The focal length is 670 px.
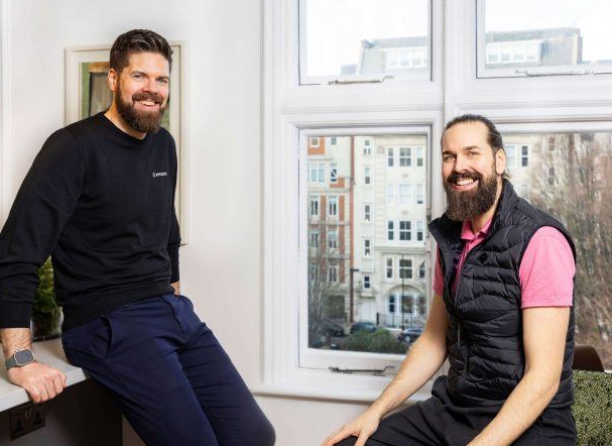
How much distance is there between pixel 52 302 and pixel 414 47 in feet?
5.52

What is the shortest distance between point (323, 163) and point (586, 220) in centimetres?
102

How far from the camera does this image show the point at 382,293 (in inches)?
106

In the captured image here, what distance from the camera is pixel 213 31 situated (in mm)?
2660

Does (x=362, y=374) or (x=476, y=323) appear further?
(x=362, y=374)

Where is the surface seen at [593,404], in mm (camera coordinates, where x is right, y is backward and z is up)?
(874, -2030, -551)

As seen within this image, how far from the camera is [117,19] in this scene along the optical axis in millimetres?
2756

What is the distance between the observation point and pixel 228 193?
8.79ft

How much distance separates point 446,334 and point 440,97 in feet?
2.92

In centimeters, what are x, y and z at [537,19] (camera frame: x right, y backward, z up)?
(87, -248, 76)

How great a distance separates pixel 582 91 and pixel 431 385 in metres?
1.21

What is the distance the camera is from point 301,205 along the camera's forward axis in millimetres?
2699

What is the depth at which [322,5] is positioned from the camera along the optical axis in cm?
268

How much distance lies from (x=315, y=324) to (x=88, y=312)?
1068 millimetres

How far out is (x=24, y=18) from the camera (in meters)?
2.85

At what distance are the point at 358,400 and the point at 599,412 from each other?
880 millimetres

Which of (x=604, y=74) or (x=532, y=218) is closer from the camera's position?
(x=532, y=218)

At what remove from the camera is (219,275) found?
2705 mm

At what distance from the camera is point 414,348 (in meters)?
2.17

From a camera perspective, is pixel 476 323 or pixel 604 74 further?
pixel 604 74

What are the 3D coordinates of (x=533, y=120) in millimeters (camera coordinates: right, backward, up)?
(818, -2385, 368)
